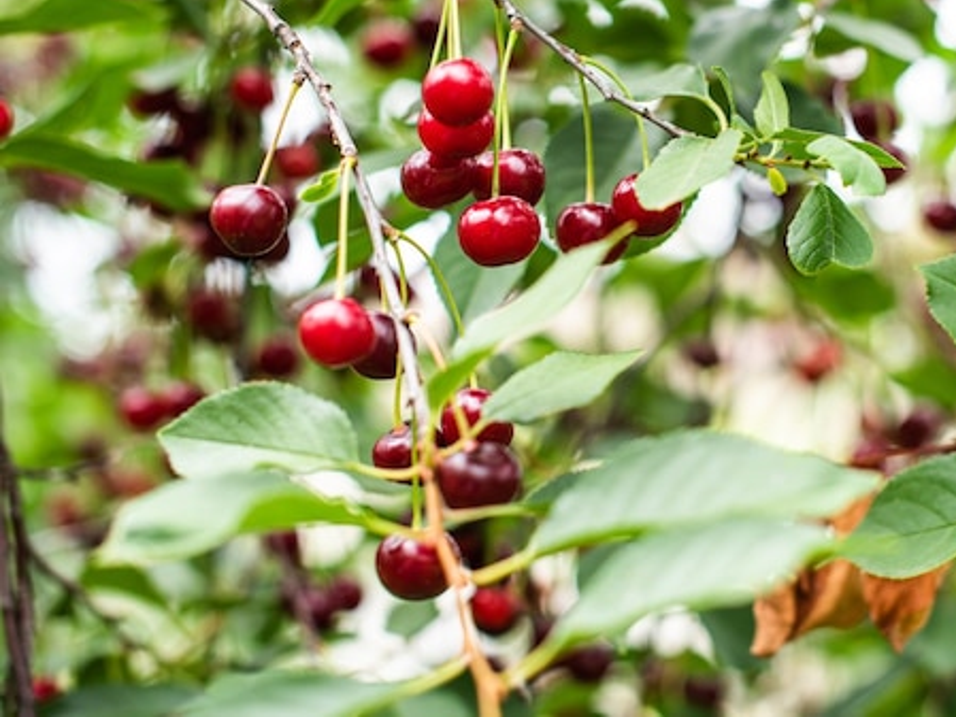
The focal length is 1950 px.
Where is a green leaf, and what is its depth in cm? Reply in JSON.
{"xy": [693, 490], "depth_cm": 38.8}
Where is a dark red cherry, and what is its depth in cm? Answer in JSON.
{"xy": [480, 475], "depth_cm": 44.4}
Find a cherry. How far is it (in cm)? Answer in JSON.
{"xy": [499, 230], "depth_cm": 50.4}
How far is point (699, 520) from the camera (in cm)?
37.8
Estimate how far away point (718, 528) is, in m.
0.380
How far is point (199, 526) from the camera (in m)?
0.376
